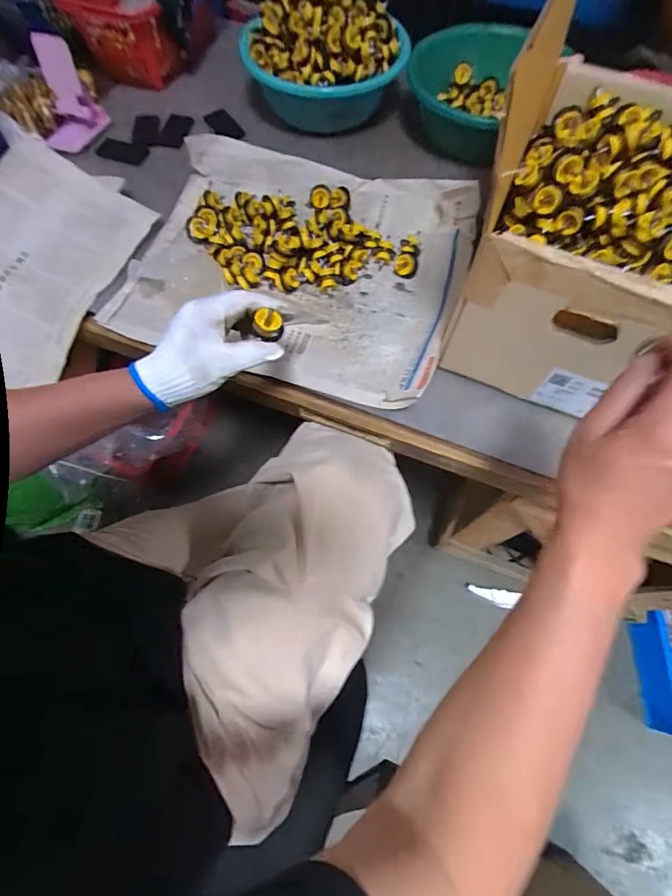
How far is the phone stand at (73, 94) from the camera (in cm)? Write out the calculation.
Edges: (59, 36), (77, 154)
True size ≈ 19.1 cm
Size in pixels = √((77 − 59)² + (154 − 36)²) = 119 px
Focal length ≈ 420 px
Distance from the camera = focal length × true size ÷ size in pixels = 420 × 19.1 ÷ 119 = 67.4 cm
